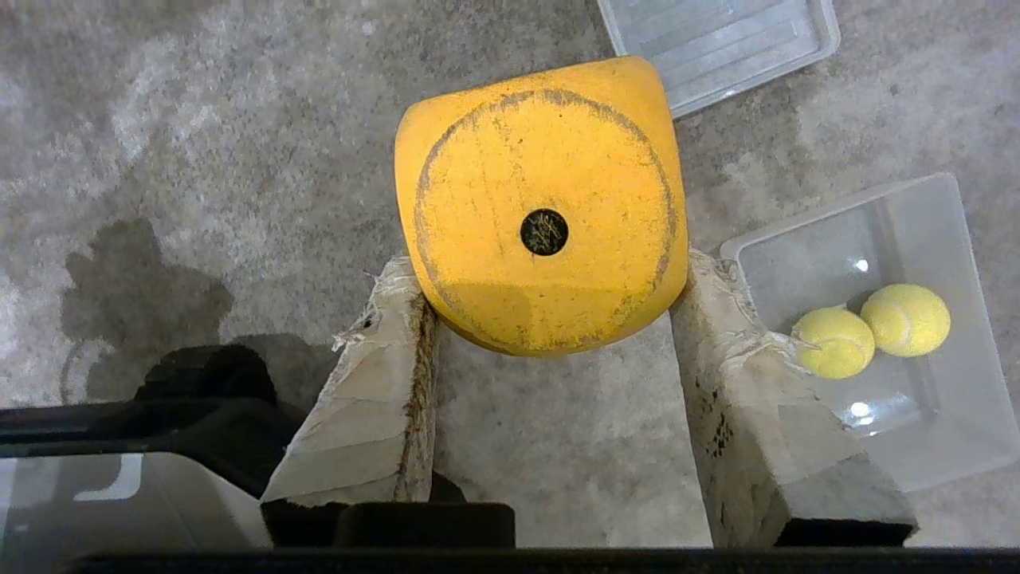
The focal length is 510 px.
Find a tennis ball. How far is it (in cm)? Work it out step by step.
Location: (904, 313)
Edges: (890, 285), (926, 353)
Span in the image = √((926 − 890)² + (353 − 285)²) = 77 px
True span ≈ 6.6 cm
Distance from the camera = focal length × true span ÷ span in the image = 510 × 6.6 ÷ 77 = 43.7 cm
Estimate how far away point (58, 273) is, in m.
0.55
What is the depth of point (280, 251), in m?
0.53
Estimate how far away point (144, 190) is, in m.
0.53
